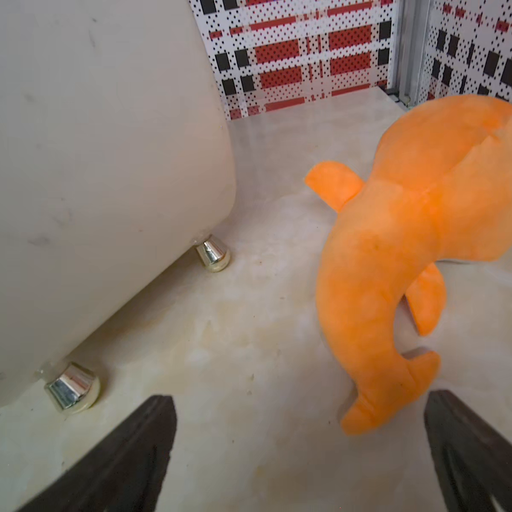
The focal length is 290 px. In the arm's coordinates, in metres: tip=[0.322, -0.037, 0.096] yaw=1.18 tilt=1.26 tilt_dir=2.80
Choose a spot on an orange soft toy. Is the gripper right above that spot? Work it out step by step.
Orange soft toy: at (443, 203)
Where the gripper would land: (319, 471)
Gap right in the picture ≈ 0.086 m
Gap up in the picture ≈ 0.113 m
Picture right, in the arm's axes = (cos(yaw), sin(yaw)) = (cos(1.18), sin(1.18)) = (0.381, 0.925)
Picture up, in the arm's axes = (-sin(yaw), cos(yaw)) = (-0.925, 0.381)
Move = gap right × picture right + gap up × picture up = 0.086 × (0.381, 0.925) + 0.113 × (-0.925, 0.381) = (-0.072, 0.123) m
Goal = tip + move = (0.322, -0.037) + (-0.072, 0.123) = (0.250, 0.086) m
Length of the move = √((-0.072)² + 0.123²) = 0.143 m
Lined up (within 0.02 m)? 0.143 ≥ 0.02, so no
